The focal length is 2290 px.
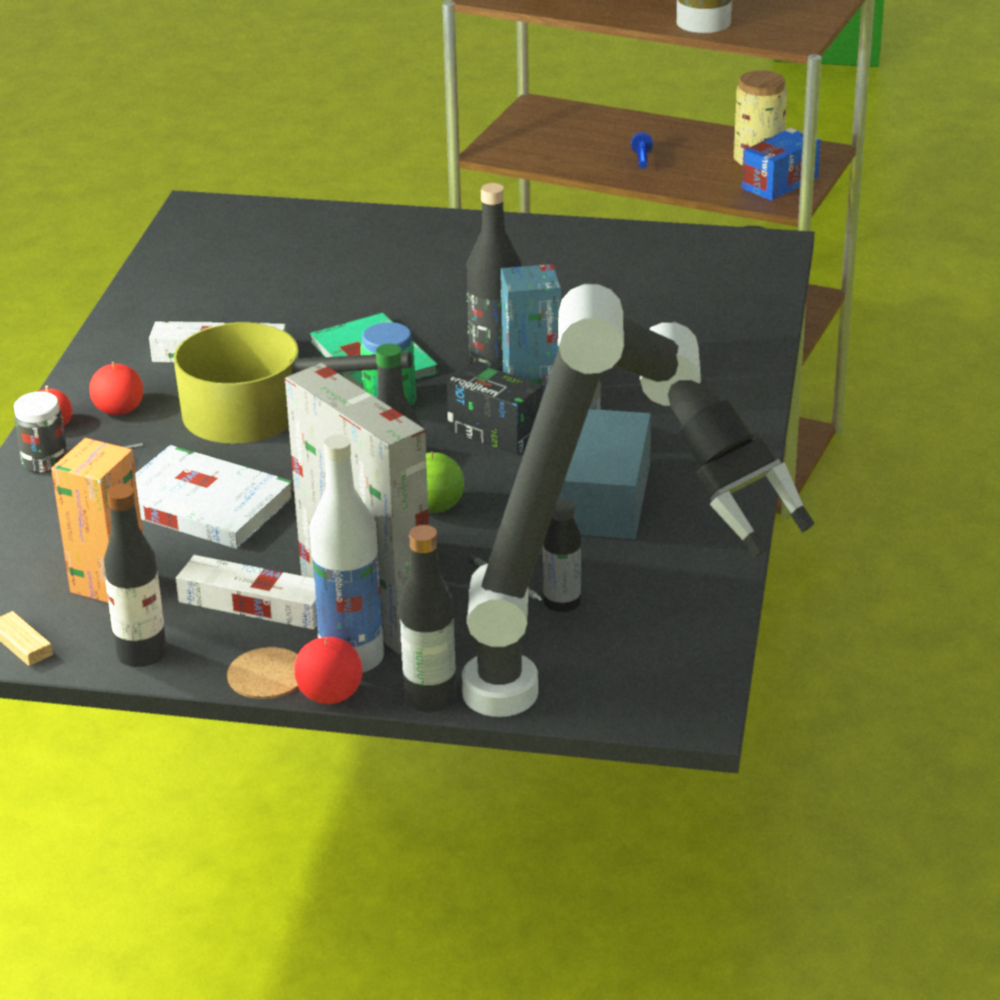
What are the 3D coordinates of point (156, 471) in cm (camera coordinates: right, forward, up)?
(-45.5, 303.3, 3.8)

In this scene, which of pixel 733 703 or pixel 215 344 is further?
pixel 215 344

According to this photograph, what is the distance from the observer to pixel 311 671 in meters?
2.62

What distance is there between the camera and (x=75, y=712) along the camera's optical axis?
367.5cm

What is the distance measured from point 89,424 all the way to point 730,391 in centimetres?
89.7

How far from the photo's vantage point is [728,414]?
2537 mm

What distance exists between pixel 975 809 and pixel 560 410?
4.376ft

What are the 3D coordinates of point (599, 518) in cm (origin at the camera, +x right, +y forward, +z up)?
(12.7, 291.6, -2.4)

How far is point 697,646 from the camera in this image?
273.7 cm

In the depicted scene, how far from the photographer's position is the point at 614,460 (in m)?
2.93

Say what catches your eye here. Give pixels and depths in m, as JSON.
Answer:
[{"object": "box", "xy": [248, 591], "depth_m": 2.782}]

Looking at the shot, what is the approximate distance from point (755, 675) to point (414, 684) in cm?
121.0

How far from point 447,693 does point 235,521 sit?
44.9cm

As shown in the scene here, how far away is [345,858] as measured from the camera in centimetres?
337.8

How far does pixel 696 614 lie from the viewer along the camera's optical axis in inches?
109.84

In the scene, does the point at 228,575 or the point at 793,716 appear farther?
the point at 793,716

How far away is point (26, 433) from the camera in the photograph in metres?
3.04
